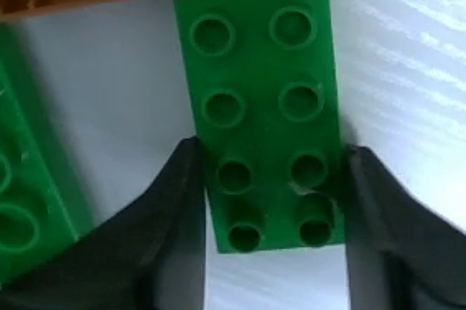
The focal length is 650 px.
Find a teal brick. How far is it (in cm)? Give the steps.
Pixel: (257, 35)
Edges: (196, 125), (336, 105)
Size in the image = sqrt((336 - 196)**2 + (125 - 105)**2) = 141 px
True size ~ 2.9 cm
Depth = focal length * true size / size in the image = 650 * 2.9 / 141 = 13.4 cm
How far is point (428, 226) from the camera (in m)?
0.10
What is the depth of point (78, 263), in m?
0.08
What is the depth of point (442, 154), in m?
0.15
